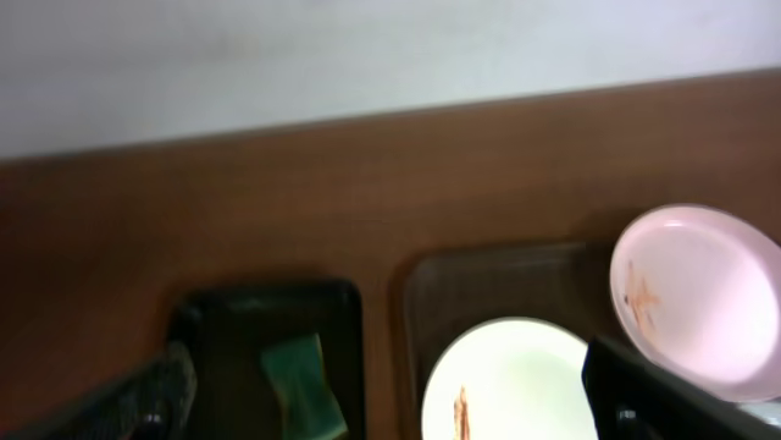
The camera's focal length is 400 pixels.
On the wrist cam picture, the green sponge near (291, 361) is away from where the fingers aim, vertically, by 22.8 cm down.
From the fingertips, the distance to the narrow black tray near (234, 319) comes to 37.4 cm.
The sideways correction needed to align the end effector with the green sponge near (291, 361) is 10.1 cm left.
Measured along the approach axis, the fingertips are short of the green sponge near (291, 361) by 22.3 cm.
